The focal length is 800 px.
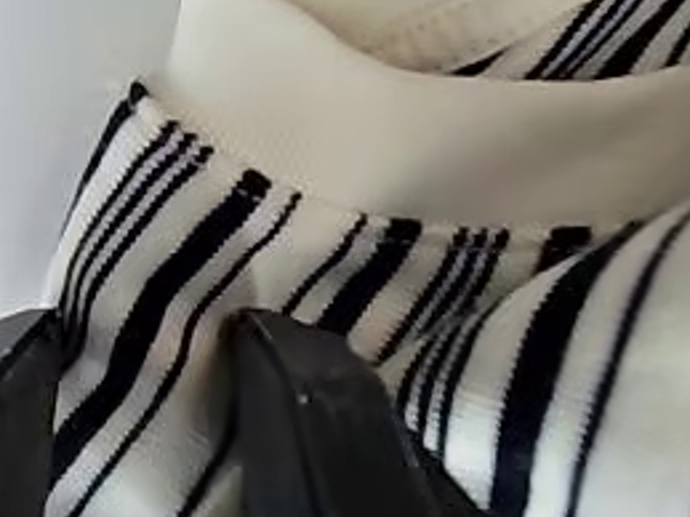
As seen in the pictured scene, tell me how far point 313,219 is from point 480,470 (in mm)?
37

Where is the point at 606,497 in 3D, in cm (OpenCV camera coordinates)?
(2.3, 2.2, 8.0)

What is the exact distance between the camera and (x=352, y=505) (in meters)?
0.06

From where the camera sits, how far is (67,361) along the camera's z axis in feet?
0.31

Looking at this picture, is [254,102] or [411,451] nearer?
[411,451]

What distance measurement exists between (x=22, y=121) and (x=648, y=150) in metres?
0.08

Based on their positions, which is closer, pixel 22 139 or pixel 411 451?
pixel 411 451

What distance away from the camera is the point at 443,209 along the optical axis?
0.10 meters

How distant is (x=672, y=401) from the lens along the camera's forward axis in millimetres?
79

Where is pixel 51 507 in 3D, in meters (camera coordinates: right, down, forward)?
(-0.035, 0.031, 0.092)

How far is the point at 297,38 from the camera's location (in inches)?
4.15

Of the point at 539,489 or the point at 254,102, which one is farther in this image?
the point at 254,102

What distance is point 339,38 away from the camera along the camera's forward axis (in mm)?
108

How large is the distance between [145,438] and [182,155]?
0.04 meters

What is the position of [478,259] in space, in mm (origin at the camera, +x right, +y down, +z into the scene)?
(16, 0, 104)

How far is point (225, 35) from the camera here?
105mm

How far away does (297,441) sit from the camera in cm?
6.6

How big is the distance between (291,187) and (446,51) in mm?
27

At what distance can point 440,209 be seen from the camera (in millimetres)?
105
